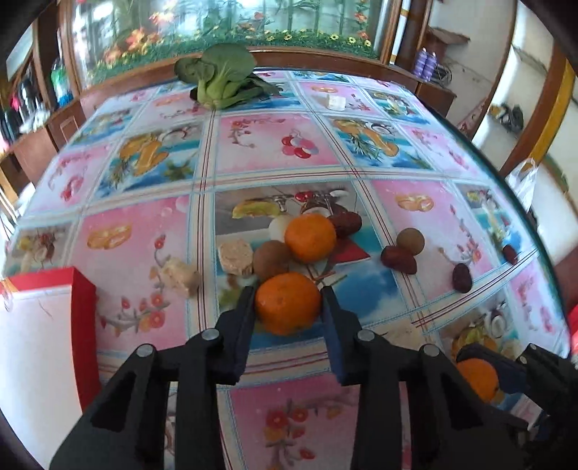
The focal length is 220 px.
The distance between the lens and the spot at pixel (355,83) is 38.4 cm.
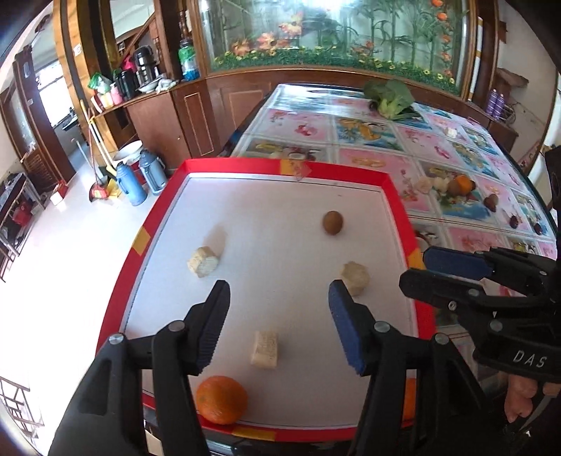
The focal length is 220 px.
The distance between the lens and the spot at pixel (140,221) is 129.5 cm.
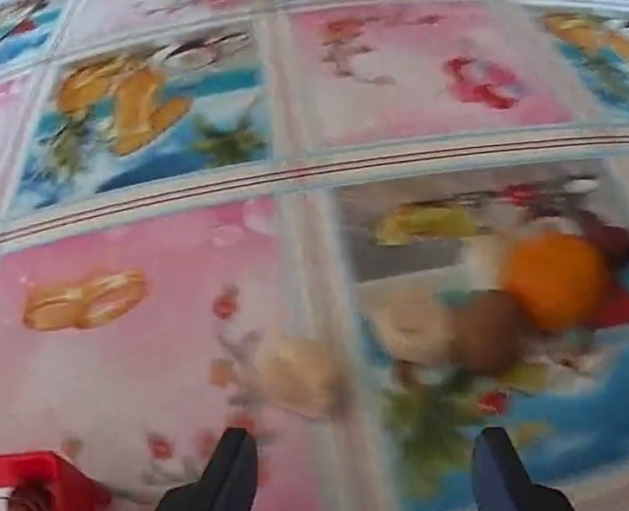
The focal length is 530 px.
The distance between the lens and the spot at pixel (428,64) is 25.5 cm.
